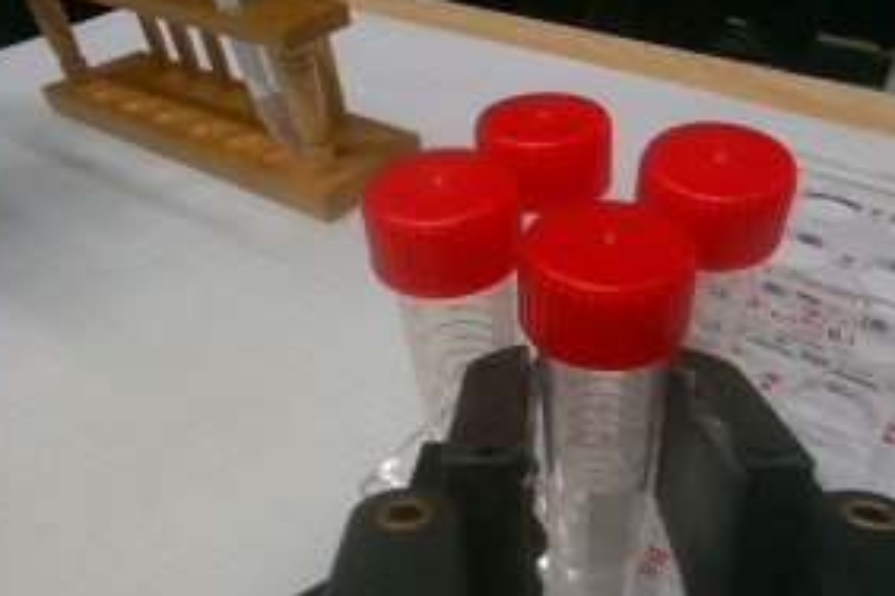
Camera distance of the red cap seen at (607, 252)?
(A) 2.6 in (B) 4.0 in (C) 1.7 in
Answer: A
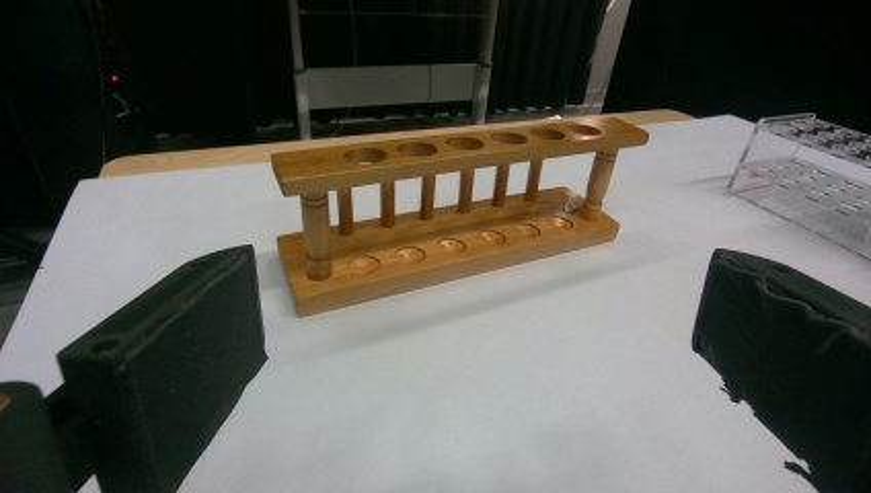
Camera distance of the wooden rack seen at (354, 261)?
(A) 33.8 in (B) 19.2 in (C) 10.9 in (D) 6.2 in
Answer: C
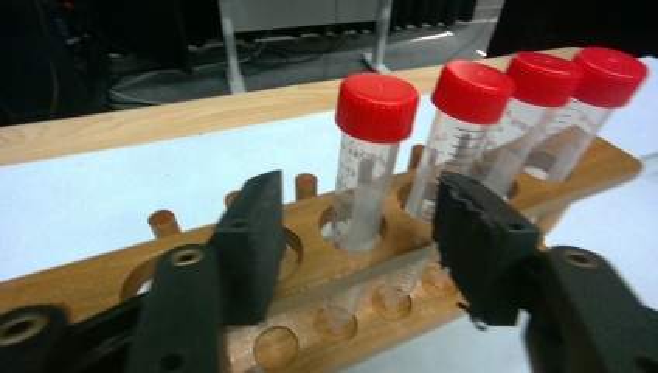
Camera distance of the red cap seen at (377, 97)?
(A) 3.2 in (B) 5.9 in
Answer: A
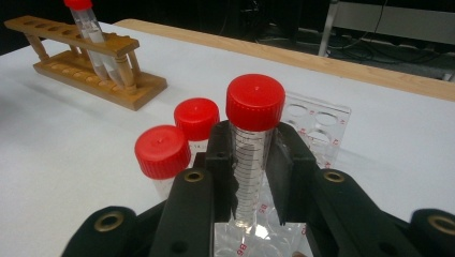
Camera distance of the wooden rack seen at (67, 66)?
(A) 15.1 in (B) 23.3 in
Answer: A
